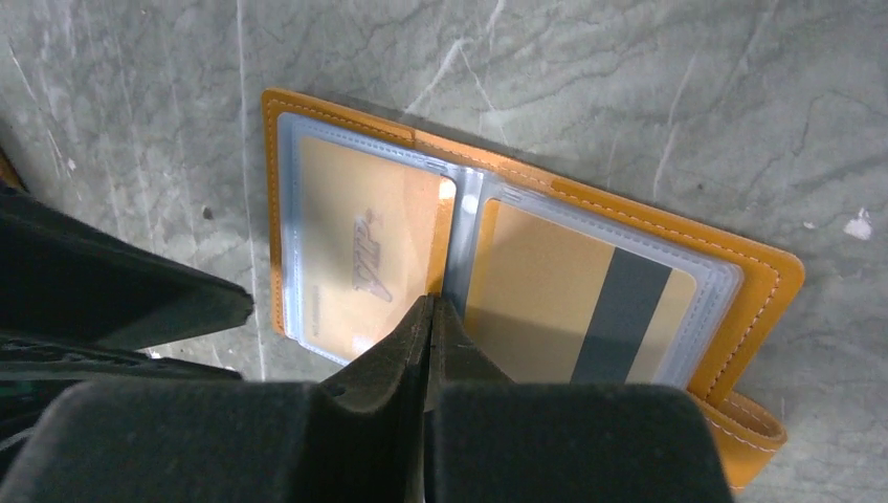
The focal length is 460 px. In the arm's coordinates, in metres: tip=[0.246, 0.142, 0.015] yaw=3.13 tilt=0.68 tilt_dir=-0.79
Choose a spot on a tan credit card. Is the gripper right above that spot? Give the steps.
Tan credit card: pixel (578, 306)
Going straight down, the gripper lands at: (445, 297)
Offset right in the image ≈ 0.046 m
Offset up in the image ≈ 0.014 m
Image right, in the arm's axes = (cos(yaw), sin(yaw)) = (cos(3.13), sin(3.13)) = (-1.000, 0.012)
Image up, in the arm's axes = (-sin(yaw), cos(yaw)) = (-0.012, -1.000)
Move = offset right × image right + offset up × image up = 0.046 × (-1.000, 0.012) + 0.014 × (-0.012, -1.000) = (-0.046, -0.013) m
New position = tip + move = (0.246, 0.142) + (-0.046, -0.013) = (0.200, 0.129) m
Distance to move = √((-0.046)² + (-0.013)²) = 0.048 m
Lined up (within 0.02 m)? 0.048 ≥ 0.02, so no
